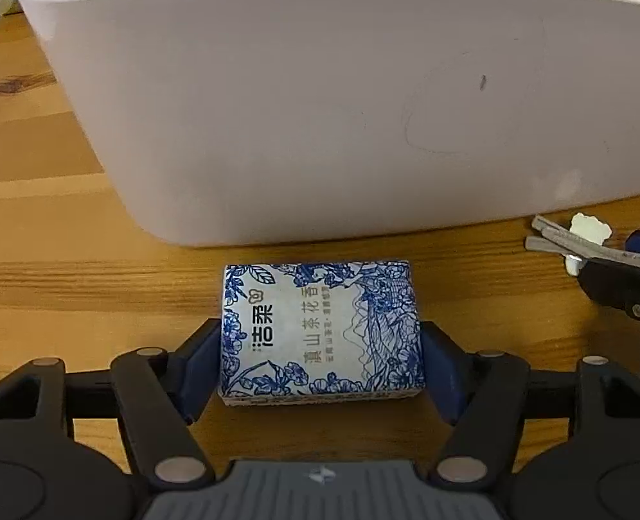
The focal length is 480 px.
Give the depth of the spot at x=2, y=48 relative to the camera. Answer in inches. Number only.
10.8
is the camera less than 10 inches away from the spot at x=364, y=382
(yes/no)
Yes.
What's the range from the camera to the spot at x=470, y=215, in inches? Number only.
7.0
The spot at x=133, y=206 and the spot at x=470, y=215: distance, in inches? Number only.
4.9
